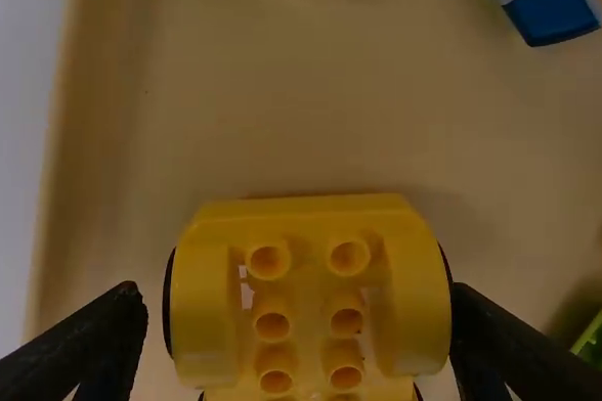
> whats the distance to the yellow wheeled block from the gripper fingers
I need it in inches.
0.3 in
